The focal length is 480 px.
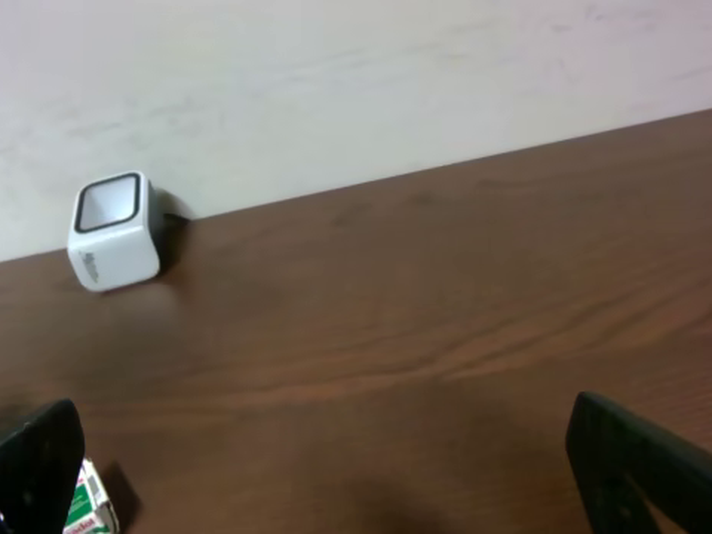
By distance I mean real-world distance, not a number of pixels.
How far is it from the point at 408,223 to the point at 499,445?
26.6 centimetres

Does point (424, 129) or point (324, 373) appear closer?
point (324, 373)

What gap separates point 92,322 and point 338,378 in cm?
27.7

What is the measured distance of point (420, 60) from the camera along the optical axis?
520mm

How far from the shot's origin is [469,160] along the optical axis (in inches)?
23.07

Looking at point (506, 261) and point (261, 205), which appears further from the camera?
point (261, 205)

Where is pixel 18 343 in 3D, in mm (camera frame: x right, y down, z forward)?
(-336, 76, 452)

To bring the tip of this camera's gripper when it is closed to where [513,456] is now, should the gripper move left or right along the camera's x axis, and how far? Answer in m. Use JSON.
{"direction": "right", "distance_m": 0.090}

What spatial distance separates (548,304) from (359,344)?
13.6 centimetres

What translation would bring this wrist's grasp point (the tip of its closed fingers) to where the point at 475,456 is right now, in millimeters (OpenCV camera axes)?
(71, 67, 168)

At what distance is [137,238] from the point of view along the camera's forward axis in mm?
459

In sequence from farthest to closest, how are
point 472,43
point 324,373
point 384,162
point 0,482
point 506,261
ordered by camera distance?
point 384,162 → point 472,43 → point 506,261 → point 324,373 → point 0,482

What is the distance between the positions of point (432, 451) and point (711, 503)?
0.709 feet

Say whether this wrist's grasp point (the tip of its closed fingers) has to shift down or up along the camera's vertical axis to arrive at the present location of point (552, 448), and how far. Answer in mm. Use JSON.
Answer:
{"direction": "down", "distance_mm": 60}

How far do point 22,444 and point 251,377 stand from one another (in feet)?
0.91

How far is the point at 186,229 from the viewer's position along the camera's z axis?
58.9cm

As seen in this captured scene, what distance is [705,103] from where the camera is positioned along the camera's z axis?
570mm

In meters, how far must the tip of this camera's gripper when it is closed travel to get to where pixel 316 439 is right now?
0.21

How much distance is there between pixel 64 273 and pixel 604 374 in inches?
22.30

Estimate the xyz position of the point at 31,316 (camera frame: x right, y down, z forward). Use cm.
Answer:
(-34.7, 5.3, 48.8)

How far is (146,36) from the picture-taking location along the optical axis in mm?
485

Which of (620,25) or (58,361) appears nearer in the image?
(58,361)

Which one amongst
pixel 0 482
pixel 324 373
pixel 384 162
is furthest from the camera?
pixel 384 162

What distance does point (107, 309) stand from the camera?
470mm

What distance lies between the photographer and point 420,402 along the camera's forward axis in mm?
299

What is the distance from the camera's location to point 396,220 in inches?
19.60

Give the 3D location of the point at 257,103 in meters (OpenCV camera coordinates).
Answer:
(-0.111, -0.183, 0.530)
